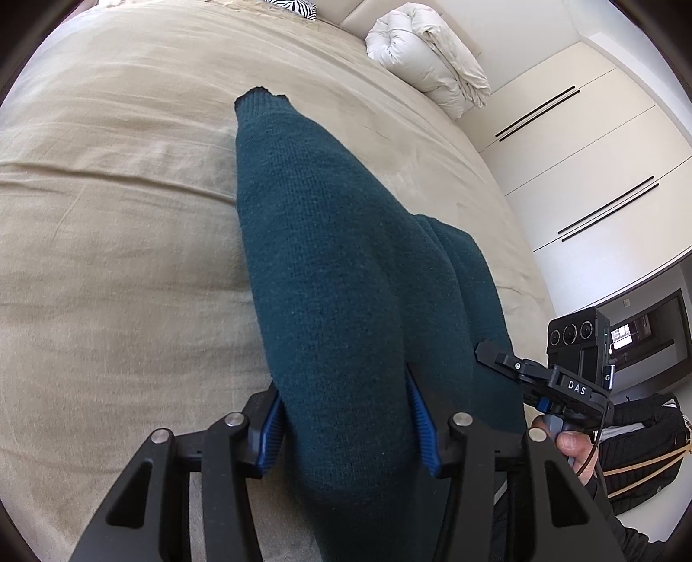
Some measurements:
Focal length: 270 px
1. Tell me the distance between the camera and the surface at column 319, row 323. Answer in a sentence.
From the viewpoint of this photo, the surface at column 319, row 323 is 8.4 centimeters away.
2. Which is nearer to us in this shot, the surface at column 207, row 198 or the surface at column 253, row 420? Answer in a sentence.
Between the surface at column 207, row 198 and the surface at column 253, row 420, the one that comes first in depth is the surface at column 253, row 420.
3. What distance separates the surface at column 305, row 331 from the camera? Answer in a sentence.
In camera coordinates, the surface at column 305, row 331 has a depth of 8.4 centimeters.
4. whether the surface at column 120, row 278 is farther from the viewer than the surface at column 200, row 132
(Y/N)
N
5. What distance is the surface at column 441, row 141 from the camera at? Answer in a sentence.
Relative to the camera, the surface at column 441, row 141 sits at a depth of 60.7 centimeters.
6. how far between the surface at column 305, row 331 and the surface at column 207, row 198
Answer in a sentence.
A string stretched from the surface at column 305, row 331 to the surface at column 207, row 198 would measure 10.6 centimeters.
